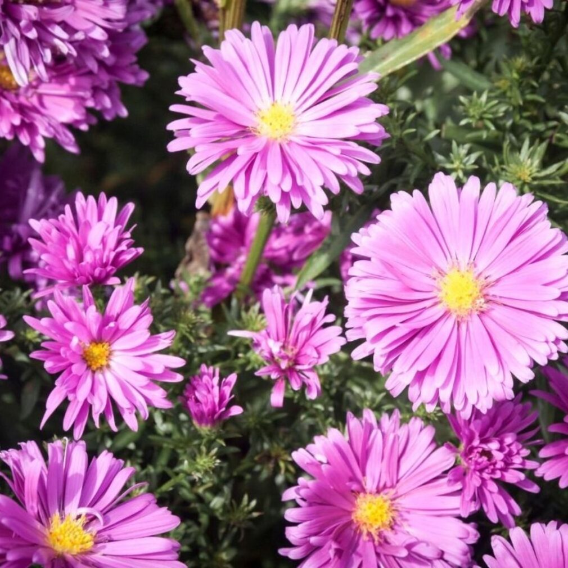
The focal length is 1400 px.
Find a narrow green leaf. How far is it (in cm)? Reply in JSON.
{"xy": [333, 246], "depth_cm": 23.6}
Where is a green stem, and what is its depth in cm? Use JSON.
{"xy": [256, 252], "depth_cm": 24.4}
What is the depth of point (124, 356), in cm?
20.7
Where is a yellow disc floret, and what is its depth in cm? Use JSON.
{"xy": [461, 292], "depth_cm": 20.9}
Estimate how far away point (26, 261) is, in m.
0.246
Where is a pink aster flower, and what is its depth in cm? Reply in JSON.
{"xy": [279, 119], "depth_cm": 21.5}
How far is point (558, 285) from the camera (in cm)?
20.1
